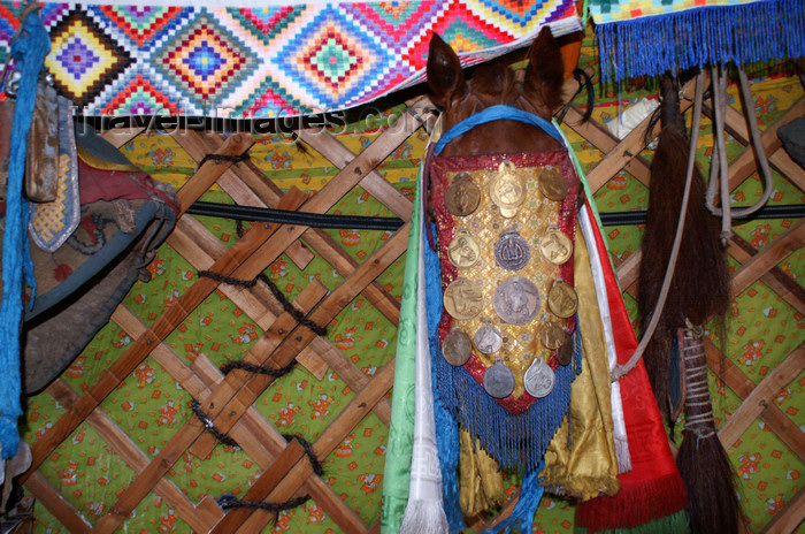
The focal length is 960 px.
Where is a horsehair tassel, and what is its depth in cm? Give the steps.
Pixel: (692, 248)
Edge pixels: (672, 411), (674, 86)
Size in the image = sqrt((674 - 672)^2 + (411 - 86)^2) = 325 px
Actual size ≈ 51.6 cm
Distance from the camera = focal length * actual size / size in the image = 960 * 51.6 / 325 = 152.4 cm
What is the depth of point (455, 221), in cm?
131.3
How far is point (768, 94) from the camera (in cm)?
160.3
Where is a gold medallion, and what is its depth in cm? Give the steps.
Pixel: (507, 189)
Edge pixels: (505, 161), (510, 215)
Size in the image = sqrt((510 - 505)^2 + (215 - 161)^2) = 54 px
Actual size ≈ 7.3 cm
Distance from the camera = focal length * actual size / size in the image = 960 * 7.3 / 54 = 129.8 cm
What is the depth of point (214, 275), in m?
1.612
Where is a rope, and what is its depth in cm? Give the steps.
Pixel: (676, 244)
Edge pixels: (616, 380), (699, 74)
Size in the image = sqrt((699 - 616)^2 + (380 - 74)^2) = 317 px
Actual size ≈ 46.4 cm
Distance from the camera = focal length * actual size / size in the image = 960 * 46.4 / 317 = 140.5 cm
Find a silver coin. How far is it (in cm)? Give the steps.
Pixel: (516, 300)
Edge pixels: (514, 276), (519, 323)
Size in the image = sqrt((519 - 514)^2 + (323 - 276)^2) = 47 px
Actual size ≈ 6.3 cm
Distance from the camera = focal length * actual size / size in the image = 960 * 6.3 / 47 = 128.7 cm
